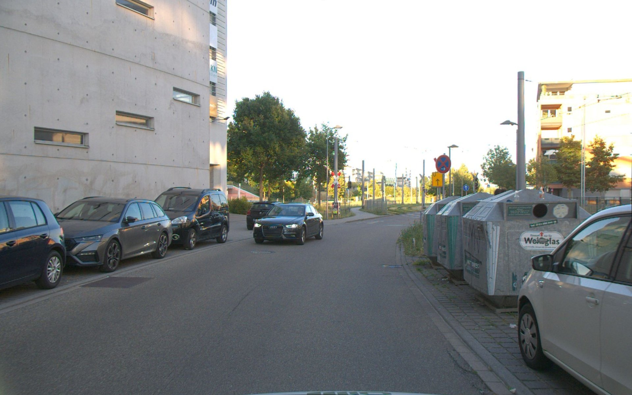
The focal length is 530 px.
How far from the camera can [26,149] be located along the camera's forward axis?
59.2 feet

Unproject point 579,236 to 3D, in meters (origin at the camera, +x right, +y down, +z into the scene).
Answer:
(2.04, 0.32, 4.18)

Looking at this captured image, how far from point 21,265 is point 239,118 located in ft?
142

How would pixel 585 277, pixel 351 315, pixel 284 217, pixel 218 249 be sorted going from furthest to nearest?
pixel 284 217 → pixel 218 249 → pixel 351 315 → pixel 585 277

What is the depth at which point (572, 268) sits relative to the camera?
387cm

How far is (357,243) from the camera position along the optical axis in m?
19.3

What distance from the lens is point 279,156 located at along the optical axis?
166ft

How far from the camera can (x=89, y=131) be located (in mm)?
20223

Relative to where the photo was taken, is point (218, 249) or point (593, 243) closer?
point (593, 243)

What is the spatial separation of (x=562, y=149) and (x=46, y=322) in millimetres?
71381

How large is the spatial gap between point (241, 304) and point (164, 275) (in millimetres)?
3492

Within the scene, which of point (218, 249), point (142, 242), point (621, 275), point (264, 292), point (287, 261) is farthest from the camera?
point (218, 249)

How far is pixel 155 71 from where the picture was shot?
23249mm

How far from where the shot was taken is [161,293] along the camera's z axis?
8.50 metres

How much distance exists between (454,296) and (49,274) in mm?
6537

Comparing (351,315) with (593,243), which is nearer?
(593,243)

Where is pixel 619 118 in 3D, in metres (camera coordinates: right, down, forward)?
(41.26, -10.02, 73.56)

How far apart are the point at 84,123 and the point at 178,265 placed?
10.6 m

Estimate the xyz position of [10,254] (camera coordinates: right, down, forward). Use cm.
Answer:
(-440, 82, 753)

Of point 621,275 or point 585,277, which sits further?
point 585,277

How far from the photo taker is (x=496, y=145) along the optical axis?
261ft

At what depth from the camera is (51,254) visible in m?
8.74

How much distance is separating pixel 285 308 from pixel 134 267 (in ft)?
18.0
